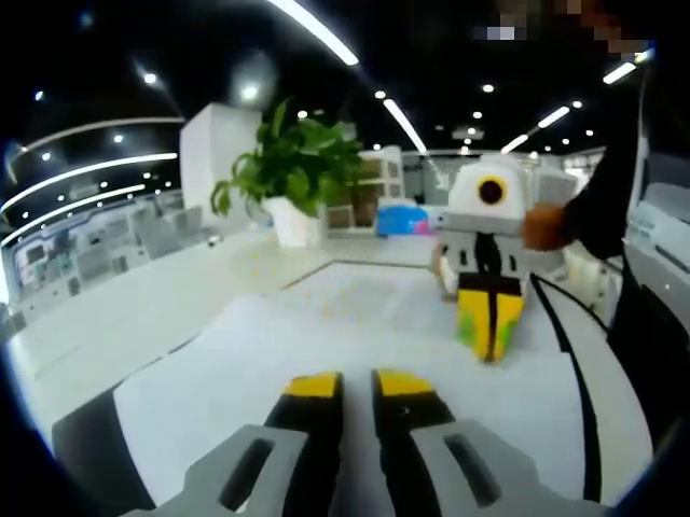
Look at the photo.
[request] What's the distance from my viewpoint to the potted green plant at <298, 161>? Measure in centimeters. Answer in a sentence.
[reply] Relative to the camera, the potted green plant at <298, 161> sits at a depth of 42.5 cm.
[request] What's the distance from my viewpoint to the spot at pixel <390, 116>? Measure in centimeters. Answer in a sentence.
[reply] Relative to the camera, the spot at pixel <390, 116> sits at a depth of 381.8 cm.
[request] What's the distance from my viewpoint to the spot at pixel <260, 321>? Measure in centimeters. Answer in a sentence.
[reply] Relative to the camera, the spot at pixel <260, 321> sits at a depth of 20.8 cm.
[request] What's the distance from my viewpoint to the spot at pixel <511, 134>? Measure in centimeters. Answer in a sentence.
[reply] Relative to the camera, the spot at pixel <511, 134> sits at a depth of 352.7 cm.
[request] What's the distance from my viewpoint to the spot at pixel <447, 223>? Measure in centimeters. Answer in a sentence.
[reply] Relative to the camera, the spot at pixel <447, 223> sits at a depth of 21.2 cm.
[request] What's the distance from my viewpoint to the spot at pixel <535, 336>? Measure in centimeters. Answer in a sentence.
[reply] Relative to the camera, the spot at pixel <535, 336> sits at a depth of 13.5 cm.
